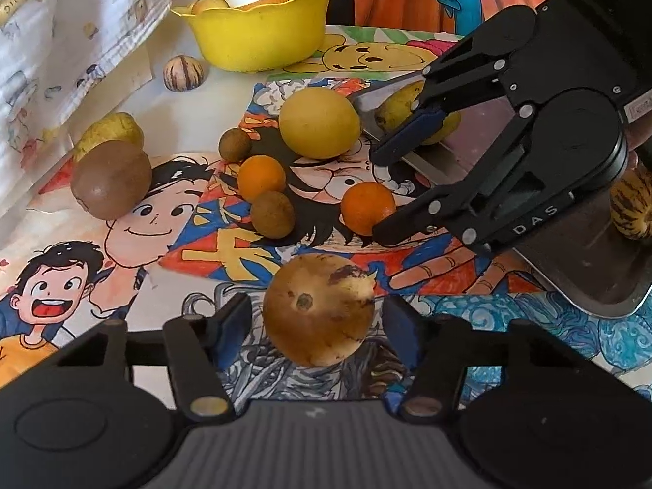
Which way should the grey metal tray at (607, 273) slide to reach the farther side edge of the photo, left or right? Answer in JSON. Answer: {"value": "left"}
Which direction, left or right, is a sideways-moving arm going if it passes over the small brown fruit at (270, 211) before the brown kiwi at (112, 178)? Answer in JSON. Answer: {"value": "left"}
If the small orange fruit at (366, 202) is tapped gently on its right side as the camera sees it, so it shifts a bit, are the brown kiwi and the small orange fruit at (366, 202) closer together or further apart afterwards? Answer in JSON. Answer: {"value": "closer together"}
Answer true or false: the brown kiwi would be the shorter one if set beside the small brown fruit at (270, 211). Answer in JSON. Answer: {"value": "false"}
